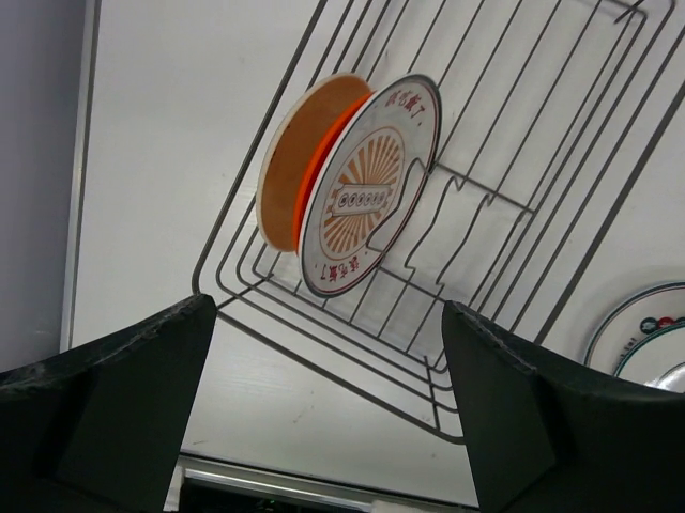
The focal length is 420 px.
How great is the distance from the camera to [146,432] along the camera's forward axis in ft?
0.332

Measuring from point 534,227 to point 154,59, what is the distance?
1.351 feet

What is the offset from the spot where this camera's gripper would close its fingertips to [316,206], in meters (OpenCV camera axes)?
(-0.010, -0.050, 0.112)

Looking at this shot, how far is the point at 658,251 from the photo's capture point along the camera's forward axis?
1.272 feet

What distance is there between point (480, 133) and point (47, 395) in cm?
39.8

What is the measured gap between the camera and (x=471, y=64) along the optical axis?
15.35 inches

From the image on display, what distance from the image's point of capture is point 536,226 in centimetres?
39.7

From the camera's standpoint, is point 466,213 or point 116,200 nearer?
point 466,213

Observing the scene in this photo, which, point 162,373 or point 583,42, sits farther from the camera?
point 583,42

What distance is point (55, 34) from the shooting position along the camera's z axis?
16.89 inches

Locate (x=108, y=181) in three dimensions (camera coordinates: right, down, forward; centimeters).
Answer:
(-24.6, -8.4, 43.9)

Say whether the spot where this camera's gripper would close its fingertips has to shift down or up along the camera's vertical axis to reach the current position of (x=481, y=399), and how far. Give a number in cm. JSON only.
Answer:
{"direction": "down", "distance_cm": 1.9}

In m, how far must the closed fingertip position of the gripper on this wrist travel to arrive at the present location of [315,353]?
0.291

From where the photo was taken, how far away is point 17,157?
1.342 feet

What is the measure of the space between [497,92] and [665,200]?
0.184m

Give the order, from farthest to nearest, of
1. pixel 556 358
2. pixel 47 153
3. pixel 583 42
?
pixel 47 153
pixel 583 42
pixel 556 358

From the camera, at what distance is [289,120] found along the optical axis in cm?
27.6

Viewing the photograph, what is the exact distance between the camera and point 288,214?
311 millimetres

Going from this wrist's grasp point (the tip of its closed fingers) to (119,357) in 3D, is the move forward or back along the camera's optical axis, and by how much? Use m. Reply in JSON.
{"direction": "back", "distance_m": 0.061}

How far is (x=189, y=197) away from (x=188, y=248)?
0.053 metres

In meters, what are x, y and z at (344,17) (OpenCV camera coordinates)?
(0.001, -0.232, 0.398)

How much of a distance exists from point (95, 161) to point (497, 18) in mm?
423

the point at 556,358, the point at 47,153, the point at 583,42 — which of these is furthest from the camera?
the point at 47,153

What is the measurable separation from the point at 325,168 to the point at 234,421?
321 mm

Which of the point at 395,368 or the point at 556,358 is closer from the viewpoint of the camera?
the point at 556,358

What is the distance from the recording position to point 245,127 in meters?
0.418

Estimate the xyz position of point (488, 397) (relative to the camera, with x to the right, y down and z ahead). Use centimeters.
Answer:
(3.5, 3.3, 10.2)
